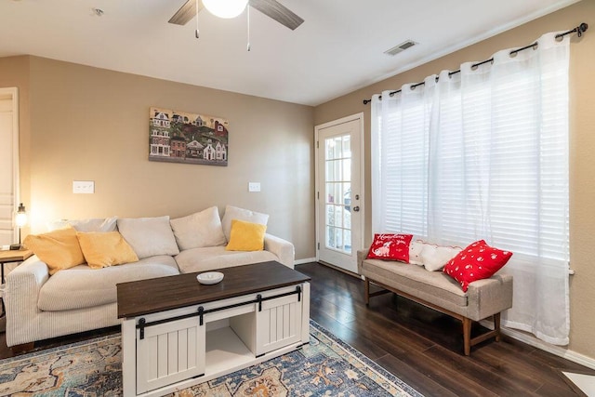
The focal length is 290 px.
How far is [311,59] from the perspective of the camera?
2996 mm

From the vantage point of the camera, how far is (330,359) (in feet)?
6.70

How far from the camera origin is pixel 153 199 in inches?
137

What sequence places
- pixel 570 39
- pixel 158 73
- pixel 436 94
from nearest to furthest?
pixel 570 39 < pixel 436 94 < pixel 158 73

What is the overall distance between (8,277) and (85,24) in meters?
2.02

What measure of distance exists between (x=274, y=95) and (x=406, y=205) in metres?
2.37

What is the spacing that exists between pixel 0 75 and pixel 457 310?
4.68 metres

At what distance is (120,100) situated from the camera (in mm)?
3277

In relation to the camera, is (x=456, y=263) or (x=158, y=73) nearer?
(x=456, y=263)

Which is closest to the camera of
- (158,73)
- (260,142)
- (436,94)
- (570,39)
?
(570,39)

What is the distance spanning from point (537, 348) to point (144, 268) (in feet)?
10.6

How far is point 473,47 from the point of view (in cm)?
262

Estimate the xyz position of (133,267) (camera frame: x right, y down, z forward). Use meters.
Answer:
(-1.42, 0.59, 2.50)

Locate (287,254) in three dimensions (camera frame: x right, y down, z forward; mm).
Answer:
(-107, 609, 3162)

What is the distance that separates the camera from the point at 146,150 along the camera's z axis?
3428 millimetres

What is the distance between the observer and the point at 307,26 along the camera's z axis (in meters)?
2.38

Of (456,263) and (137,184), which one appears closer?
(456,263)

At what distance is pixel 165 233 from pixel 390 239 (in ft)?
7.89

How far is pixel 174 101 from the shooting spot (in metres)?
3.57

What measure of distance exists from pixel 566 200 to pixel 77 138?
441cm

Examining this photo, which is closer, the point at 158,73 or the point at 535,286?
the point at 535,286

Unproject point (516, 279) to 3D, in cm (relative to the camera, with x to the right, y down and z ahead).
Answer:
(175, 65, 231)

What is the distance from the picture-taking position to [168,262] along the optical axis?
281cm
